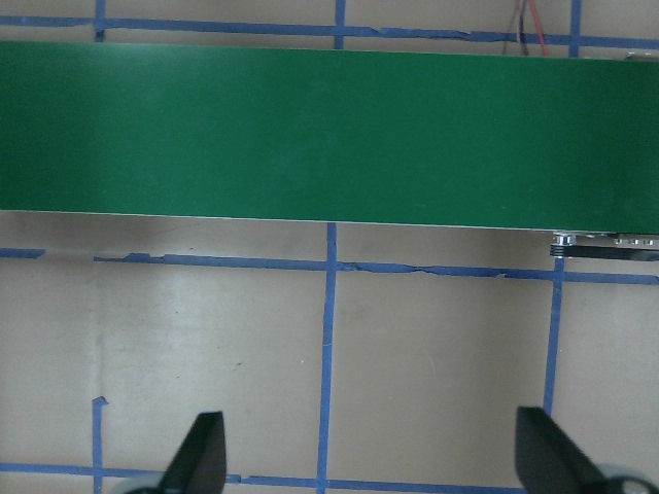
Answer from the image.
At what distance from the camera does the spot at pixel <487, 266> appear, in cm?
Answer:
It's roughly 50.5 cm from the lens.
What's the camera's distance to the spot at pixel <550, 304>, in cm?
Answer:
The spot at pixel <550, 304> sits about 50.9 cm away.
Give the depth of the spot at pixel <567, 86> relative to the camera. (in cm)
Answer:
I'd estimate 41.5 cm.
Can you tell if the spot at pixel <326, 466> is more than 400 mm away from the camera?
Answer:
Yes
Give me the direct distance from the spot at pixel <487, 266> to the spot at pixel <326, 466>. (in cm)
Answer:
I get 28.3 cm.
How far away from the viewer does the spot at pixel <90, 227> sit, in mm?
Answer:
Roughly 506 mm.
